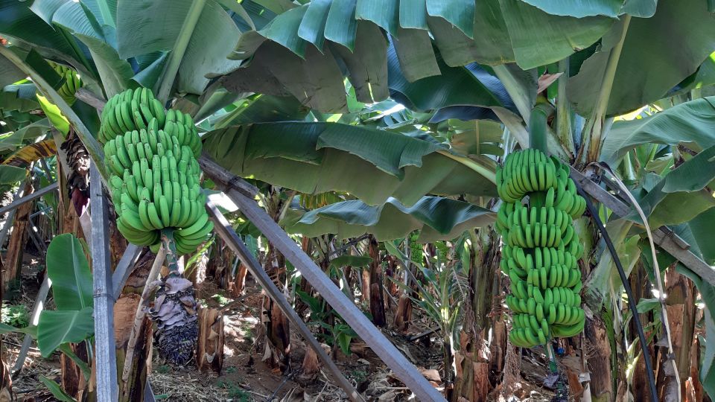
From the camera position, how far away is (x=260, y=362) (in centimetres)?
620

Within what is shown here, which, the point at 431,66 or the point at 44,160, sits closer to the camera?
the point at 431,66

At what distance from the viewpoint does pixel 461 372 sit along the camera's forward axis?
4488 millimetres

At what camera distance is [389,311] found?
892 centimetres

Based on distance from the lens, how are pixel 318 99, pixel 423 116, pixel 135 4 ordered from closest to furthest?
pixel 135 4 → pixel 318 99 → pixel 423 116

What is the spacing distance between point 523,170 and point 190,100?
4.70 ft

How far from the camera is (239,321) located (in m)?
7.51

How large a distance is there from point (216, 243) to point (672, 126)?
7659 mm

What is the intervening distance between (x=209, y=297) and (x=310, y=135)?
6.00 metres

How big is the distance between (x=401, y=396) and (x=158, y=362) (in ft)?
8.39

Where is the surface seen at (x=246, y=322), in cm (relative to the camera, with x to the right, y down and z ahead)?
(-156, 172, 755)

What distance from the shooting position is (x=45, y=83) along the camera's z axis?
84.8 inches

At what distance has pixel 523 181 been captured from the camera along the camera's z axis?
212cm

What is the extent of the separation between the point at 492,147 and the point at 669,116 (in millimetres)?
1226

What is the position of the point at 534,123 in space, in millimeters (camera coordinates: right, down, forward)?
(800, -348, 2420)

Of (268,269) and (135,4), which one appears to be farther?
(268,269)

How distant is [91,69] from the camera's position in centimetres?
239

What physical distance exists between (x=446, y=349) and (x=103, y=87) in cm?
417

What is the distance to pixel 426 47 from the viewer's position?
2221 mm

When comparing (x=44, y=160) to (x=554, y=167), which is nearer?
(x=554, y=167)

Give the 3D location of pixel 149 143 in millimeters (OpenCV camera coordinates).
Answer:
(-695, -193, 1788)

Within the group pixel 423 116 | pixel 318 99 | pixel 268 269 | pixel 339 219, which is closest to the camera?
pixel 318 99

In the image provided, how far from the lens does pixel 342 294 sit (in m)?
2.02
